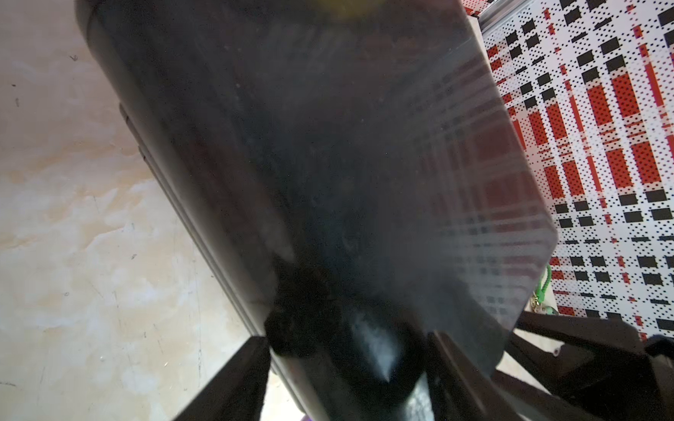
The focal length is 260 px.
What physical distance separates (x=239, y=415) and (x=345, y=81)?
0.113m

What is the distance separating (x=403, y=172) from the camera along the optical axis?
0.380 ft

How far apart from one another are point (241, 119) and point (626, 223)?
69.7 centimetres

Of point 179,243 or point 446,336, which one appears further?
point 179,243

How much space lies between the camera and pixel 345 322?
81 mm

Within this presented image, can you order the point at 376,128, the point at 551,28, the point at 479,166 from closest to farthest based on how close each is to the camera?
the point at 376,128
the point at 479,166
the point at 551,28

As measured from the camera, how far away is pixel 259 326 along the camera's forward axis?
0.087 metres

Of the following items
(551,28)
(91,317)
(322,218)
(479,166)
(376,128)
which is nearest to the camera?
(322,218)

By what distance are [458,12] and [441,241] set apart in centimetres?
14.1

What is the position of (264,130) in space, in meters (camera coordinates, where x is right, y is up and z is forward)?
(-0.023, 0.024, 0.083)

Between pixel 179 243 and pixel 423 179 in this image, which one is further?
pixel 179 243

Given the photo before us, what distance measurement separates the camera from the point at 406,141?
4.71 inches

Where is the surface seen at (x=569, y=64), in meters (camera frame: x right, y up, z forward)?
(0.456, 0.268, 0.482)

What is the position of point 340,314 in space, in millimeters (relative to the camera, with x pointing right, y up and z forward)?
(1, -30, 81)

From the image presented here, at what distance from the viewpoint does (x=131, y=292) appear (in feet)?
0.667

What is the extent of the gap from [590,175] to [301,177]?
662 millimetres

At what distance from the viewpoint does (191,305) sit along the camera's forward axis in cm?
22.1

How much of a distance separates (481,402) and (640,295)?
693mm

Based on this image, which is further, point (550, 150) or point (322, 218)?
point (550, 150)

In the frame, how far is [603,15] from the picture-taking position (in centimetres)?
43.0

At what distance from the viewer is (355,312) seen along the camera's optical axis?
8.3 centimetres

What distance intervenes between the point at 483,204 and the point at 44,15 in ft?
1.125

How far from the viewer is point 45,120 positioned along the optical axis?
193 millimetres
